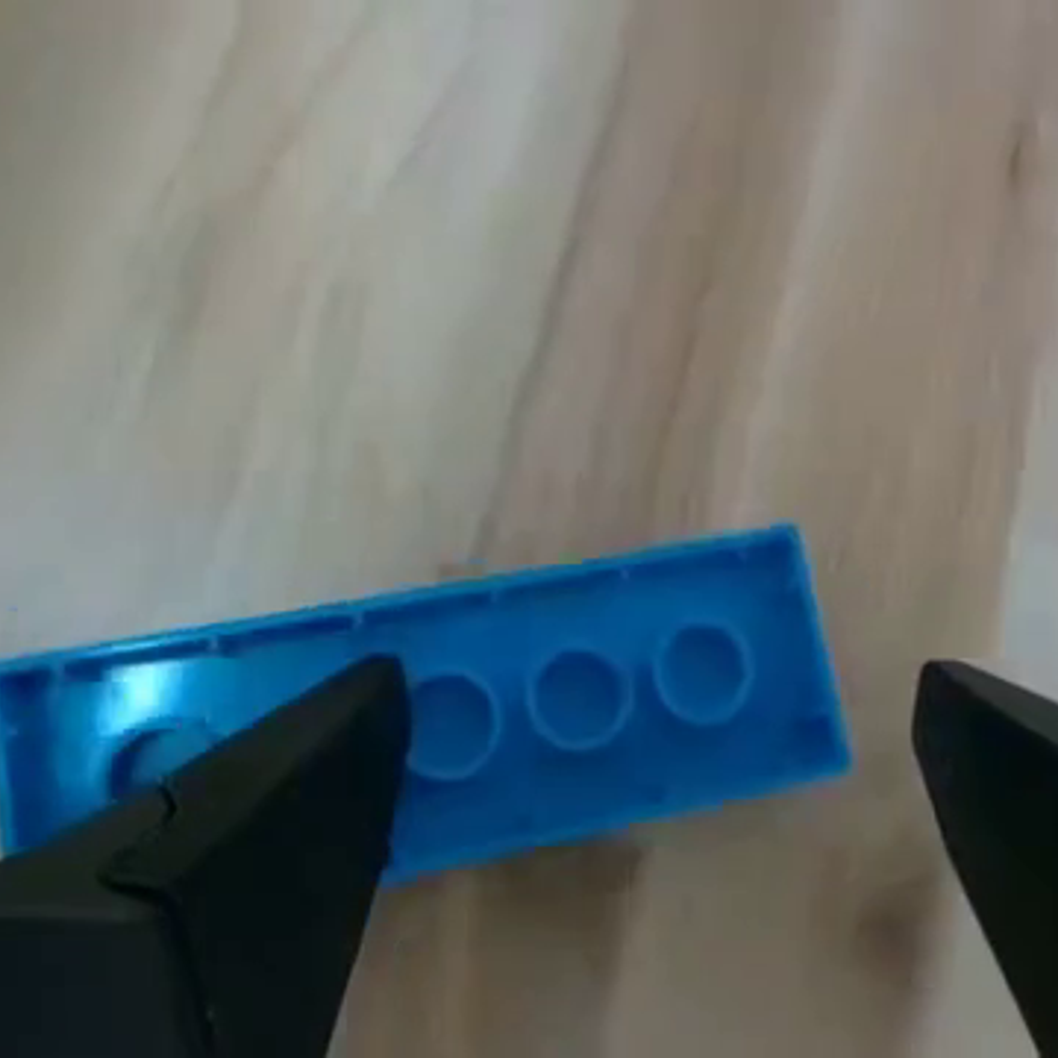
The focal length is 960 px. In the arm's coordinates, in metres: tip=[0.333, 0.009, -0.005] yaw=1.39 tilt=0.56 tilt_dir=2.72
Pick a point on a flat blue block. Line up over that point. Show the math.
Flat blue block: at (424, 706)
Spot straight below the gripper: (676, 703)
Error right in the picture ≈ -0.028 m
Error up in the picture ≈ -0.001 m
Picture right, in the arm's axes = (cos(yaw), sin(yaw)) = (cos(1.39), sin(1.39)) = (0.180, 0.984)
Picture up, in the arm's axes = (-sin(yaw), cos(yaw)) = (-0.984, 0.180)
Move = error right × picture right + error up × picture up = -0.028 × (0.180, 0.984) + (-0.001) × (-0.984, 0.180) = (-0.004, -0.028) m
Goal = tip + move = (0.333, 0.009) + (-0.004, -0.028) = (0.329, -0.019) m
Distance to move = √((-0.004)² + (-0.028)²) = 0.028 m
Lined up to begin with (within 0.02 m)? 0.028 ≥ 0.02, so no
